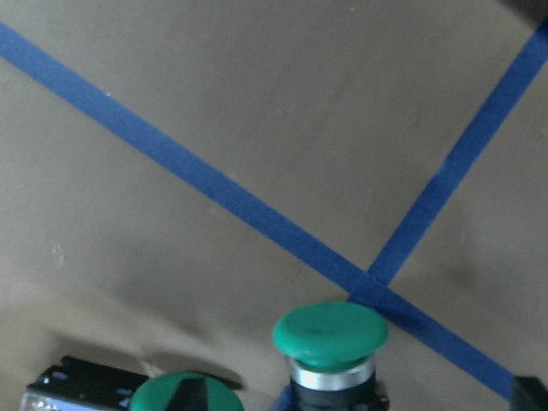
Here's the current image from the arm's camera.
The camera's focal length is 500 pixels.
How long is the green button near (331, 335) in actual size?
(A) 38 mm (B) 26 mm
A
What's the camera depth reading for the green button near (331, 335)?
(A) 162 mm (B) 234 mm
A
